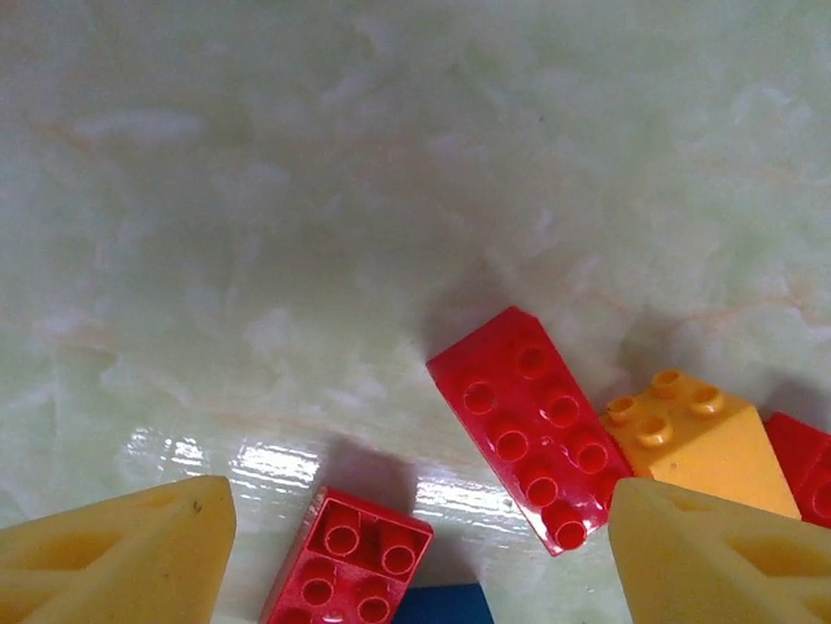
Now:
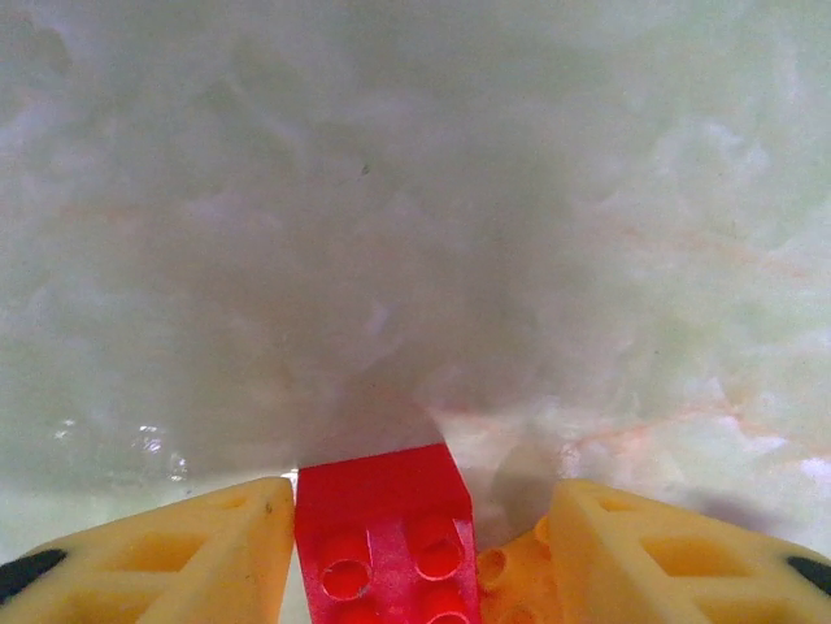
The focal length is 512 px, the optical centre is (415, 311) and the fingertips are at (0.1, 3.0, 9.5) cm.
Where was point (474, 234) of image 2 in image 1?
[610, 162]
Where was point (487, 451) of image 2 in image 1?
[615, 324]
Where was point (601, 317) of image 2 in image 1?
[696, 226]
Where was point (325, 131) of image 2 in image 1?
[518, 94]
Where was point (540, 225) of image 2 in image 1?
[655, 157]
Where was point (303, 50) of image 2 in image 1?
[507, 44]
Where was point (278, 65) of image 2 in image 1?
[492, 54]
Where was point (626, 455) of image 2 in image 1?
[716, 334]
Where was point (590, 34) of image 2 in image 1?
[685, 29]
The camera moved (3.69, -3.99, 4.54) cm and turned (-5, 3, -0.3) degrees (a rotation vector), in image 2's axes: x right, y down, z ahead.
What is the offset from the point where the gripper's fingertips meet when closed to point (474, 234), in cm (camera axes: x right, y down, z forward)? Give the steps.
Same point in image 1: (610, 162)
Lens distortion: small
With the camera's turn undone = (610, 162) rotated by (5, -3, 0.3) degrees = (586, 116)
Shift in y = 116 − 234 = -118 px
Pixels from centre = 116 − 311 = -195 px
Depth = (focal length × move down − pixels from centre × move ahead) / shift = (512 × (-3.99) − (-195) × 4.54) / (-118) = (-2042.88 − (-885.3)) / (-118) = -1157.58 / (-118) = 9.8 cm
Right of the camera = (x − centre x) × depth / focal length = (474 − 415) × 9.8 / 512 = 1.1 cm
Down from the camera = (y − centre y) × depth / focal length = (234 − 311) × 9.8 / 512 = -1.5 cm
From the fingertips = (right, down, depth) − fingertips = (1.1, -1.5, 9.8) − (0.1, 3.0, 9.5) = (1.0, -4.5, 0.3) cm
Is that point where the fingertips would close? no
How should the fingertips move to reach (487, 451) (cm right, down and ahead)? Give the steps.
Same point in image 1: (615, 324)
Lens distortion: small
With the camera's turn undone = (615, 324) rotated by (5, -3, 0.3) degrees = (585, 280)
Shift in y = 280 − 451 = -171 px
Pixels from centre = 280 − 311 = -31 px
Depth = (focal length × move down − pixels from centre × move ahead) / shift = (512 × (-3.99) − (-31) × 4.54) / (-171) = (-2042.88 − (-140.74)) / (-171) = -1902.14 / (-171) = 11.1 cm
Right of the camera = (x − centre x) × depth / focal length = (487 − 415) × 11.1 / 512 = 1.6 cm
Down from the camera = (y − centre y) × depth / focal length = (451 − 311) × 11.1 / 512 = 3.0 cm
From the fingertips = (right, down, depth) − fingertips = (1.6, 3.0, 11.1) − (0.1, 3.0, 9.5) = (1.5, 0.0, 1.6) cm
Is that point where the fingertips would close? maybe
